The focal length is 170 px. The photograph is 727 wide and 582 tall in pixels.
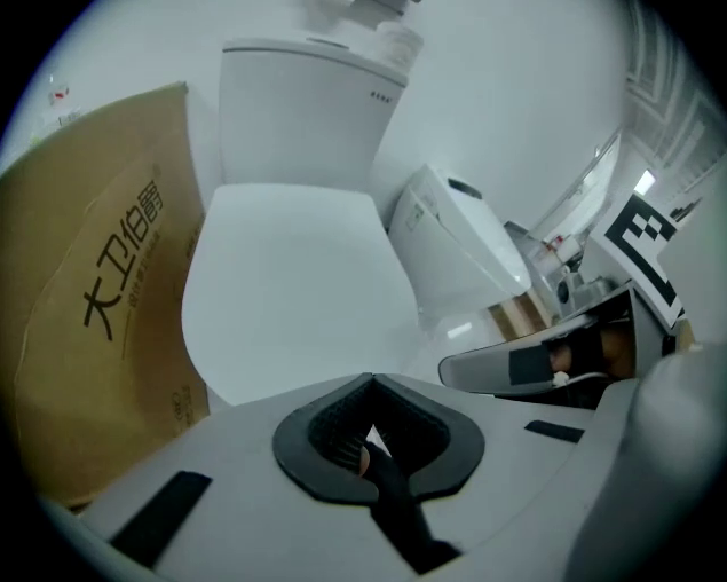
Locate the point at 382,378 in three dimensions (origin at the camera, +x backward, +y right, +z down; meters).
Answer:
(-0.100, 0.012, 0.054)

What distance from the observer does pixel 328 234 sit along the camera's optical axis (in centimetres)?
30.2

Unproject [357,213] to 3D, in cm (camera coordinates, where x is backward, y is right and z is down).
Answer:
(-35.7, -1.3, -16.8)

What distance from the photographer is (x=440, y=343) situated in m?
0.80

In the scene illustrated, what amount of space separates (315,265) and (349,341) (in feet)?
0.42

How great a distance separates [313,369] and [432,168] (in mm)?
756

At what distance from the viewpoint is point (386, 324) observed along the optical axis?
0.856 feet

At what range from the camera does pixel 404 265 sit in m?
0.79

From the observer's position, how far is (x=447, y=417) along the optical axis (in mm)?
54

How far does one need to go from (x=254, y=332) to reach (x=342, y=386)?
166 millimetres

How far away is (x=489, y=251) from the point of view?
18.27 inches

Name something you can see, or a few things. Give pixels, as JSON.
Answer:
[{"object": "tank", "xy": [301, 105]}]

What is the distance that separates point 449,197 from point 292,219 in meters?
0.52

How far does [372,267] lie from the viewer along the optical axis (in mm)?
303

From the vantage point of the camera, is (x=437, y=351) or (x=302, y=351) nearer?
(x=302, y=351)

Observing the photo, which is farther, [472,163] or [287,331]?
[472,163]

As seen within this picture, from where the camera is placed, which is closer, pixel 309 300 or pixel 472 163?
pixel 309 300

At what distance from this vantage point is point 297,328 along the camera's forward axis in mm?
214
